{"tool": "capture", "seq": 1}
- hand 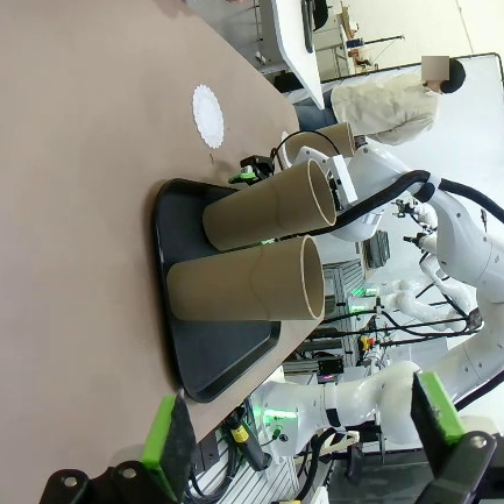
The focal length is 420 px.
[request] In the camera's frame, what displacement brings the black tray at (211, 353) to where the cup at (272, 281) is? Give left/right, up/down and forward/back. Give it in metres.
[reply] right by 0.088; up by 0.106; back by 0.125
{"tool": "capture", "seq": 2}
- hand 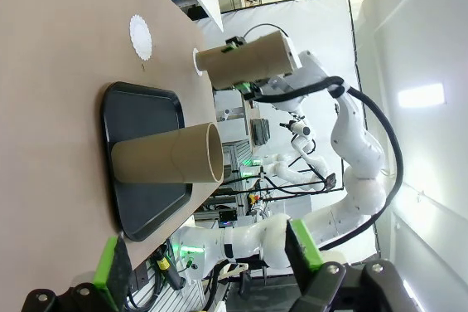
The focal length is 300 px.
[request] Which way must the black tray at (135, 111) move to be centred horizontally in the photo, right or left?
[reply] right
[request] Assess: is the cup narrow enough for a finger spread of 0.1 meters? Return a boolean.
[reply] True
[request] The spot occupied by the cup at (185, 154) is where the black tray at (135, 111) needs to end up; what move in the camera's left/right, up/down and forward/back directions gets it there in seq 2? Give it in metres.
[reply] right by 0.102; down by 0.061; back by 0.150
